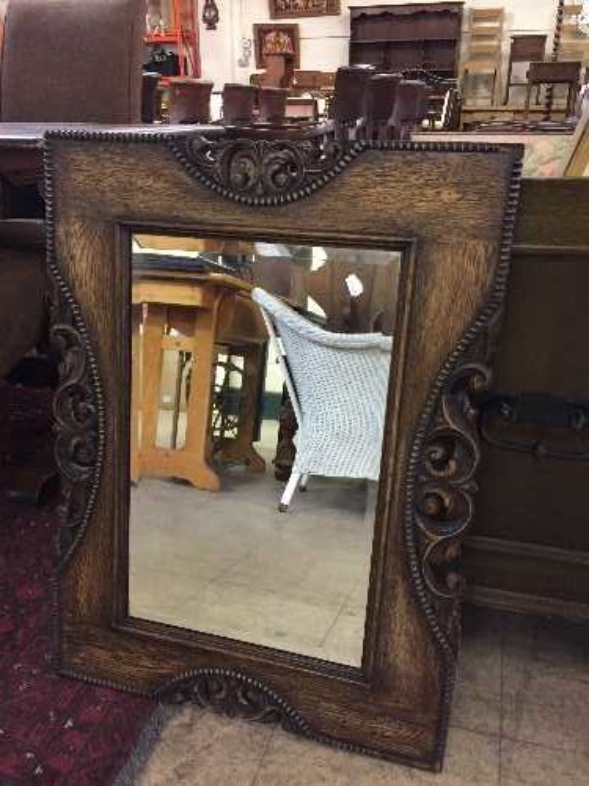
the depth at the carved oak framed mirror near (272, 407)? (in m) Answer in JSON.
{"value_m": 1.56}
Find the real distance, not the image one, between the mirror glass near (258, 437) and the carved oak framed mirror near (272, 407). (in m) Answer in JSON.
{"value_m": 0.05}
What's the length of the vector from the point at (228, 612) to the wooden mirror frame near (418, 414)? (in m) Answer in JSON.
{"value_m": 0.42}
